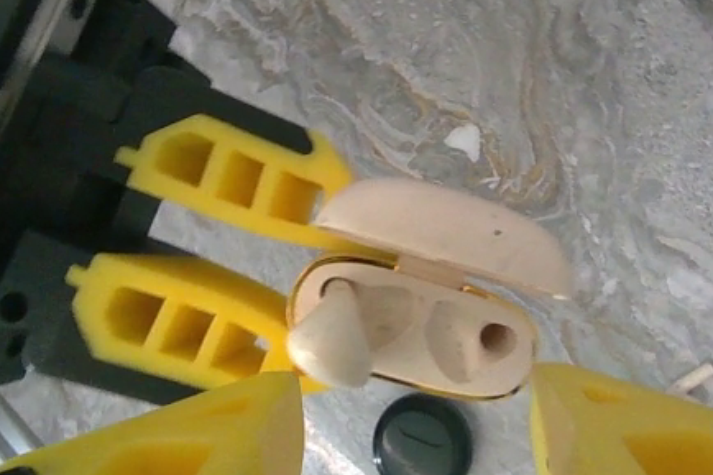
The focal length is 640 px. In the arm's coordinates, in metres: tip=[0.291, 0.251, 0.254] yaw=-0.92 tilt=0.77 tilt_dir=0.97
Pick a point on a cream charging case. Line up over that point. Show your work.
Cream charging case: at (442, 336)
Spot straight below the gripper: (477, 380)
Error right in the image ≈ -0.006 m
Error up in the image ≈ 0.010 m
Image right, in the arm's axes = (cos(yaw), sin(yaw)) = (cos(-0.92), sin(-0.92)) = (0.606, -0.796)
Image up, in the arm's axes = (-sin(yaw), cos(yaw)) = (0.796, 0.606)
Move = error right · image right + error up · image up = -0.006 · (0.606, -0.796) + 0.010 · (0.796, 0.606) = (0.004, 0.011) m
Goal = tip + move = (0.291, 0.251) + (0.004, 0.011) = (0.295, 0.262) m
Length of the move = √(0.004² + 0.011²) = 0.012 m
Lined up to begin with (within 0.02 m)? 0.012 < 0.02, so yes
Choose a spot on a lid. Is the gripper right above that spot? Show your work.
Lid: at (446, 227)
Spot straight below the gripper: (477, 380)
Error right in the image ≈ 0.000 m
Error up in the image ≈ 0.029 m
Image right, in the arm's axes = (cos(yaw), sin(yaw)) = (cos(-0.92), sin(-0.92)) = (0.606, -0.796)
Image up, in the arm's axes = (-sin(yaw), cos(yaw)) = (0.796, 0.606)
Move = error right · image right + error up · image up = 0.000 · (0.606, -0.796) + 0.029 · (0.796, 0.606) = (0.023, 0.018) m
Goal = tip + move = (0.291, 0.251) + (0.023, 0.018) = (0.314, 0.269) m
Length of the move = √(0.023² + 0.018²) = 0.029 m
Lined up (within 0.02 m)? 0.029 ≥ 0.02, so no
